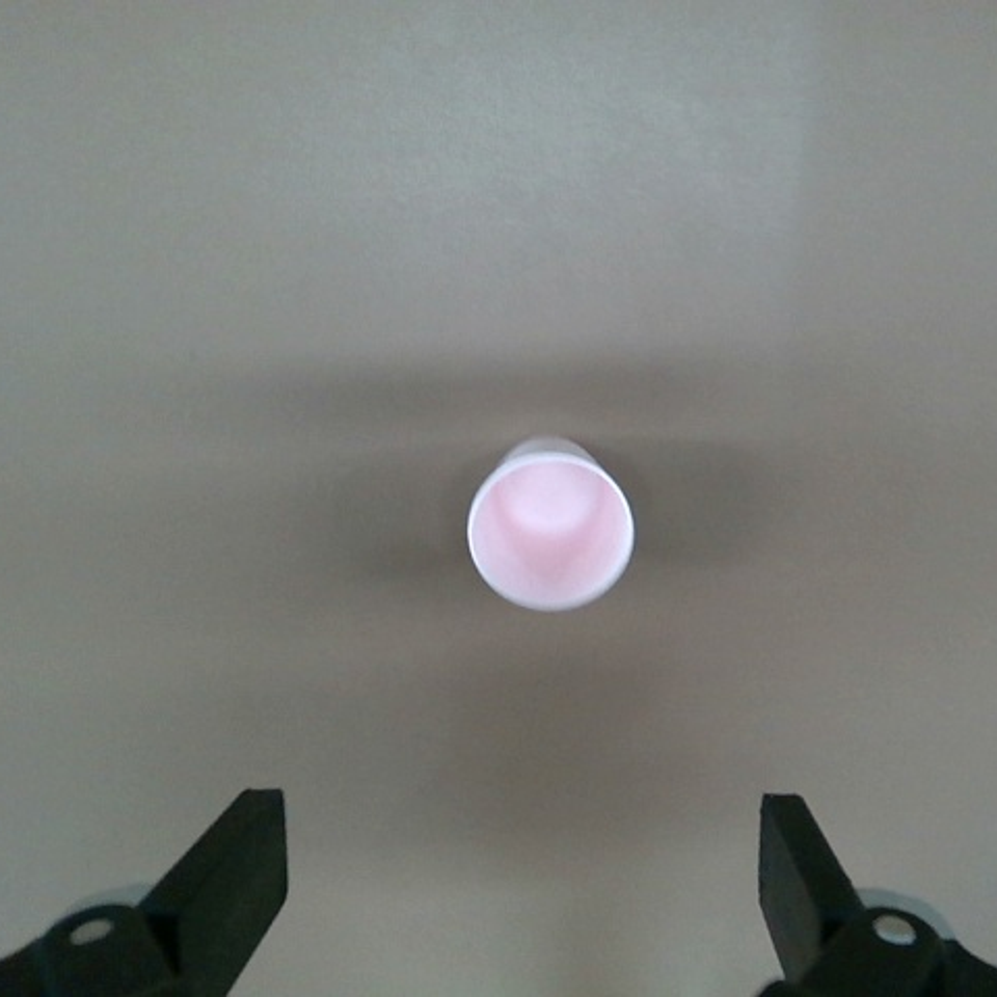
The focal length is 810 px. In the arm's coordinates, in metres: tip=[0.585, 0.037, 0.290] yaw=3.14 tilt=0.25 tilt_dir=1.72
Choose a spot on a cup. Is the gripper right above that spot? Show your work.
Cup: at (551, 530)
Where the gripper would land: (535, 451)
Gap right in the image ≈ 0.007 m
Gap up in the image ≈ -0.048 m
Image right, in the arm's axes = (cos(yaw), sin(yaw)) = (cos(3.14), sin(3.14)) = (-1.000, 0.002)
Image up, in the arm's axes = (-sin(yaw), cos(yaw)) = (-0.002, -1.000)
Move = gap right · image right + gap up · image up = 0.007 · (-1.000, 0.002) + (-0.048) · (-0.002, -1.000) = (-0.007, 0.048) m
New position = tip + move = (0.585, 0.037) + (-0.007, 0.048) = (0.578, 0.085) m
Length of the move = √((-0.007)² + 0.048²) = 0.049 m
Lined up (within 0.02 m)? 0.049 ≥ 0.02, so no
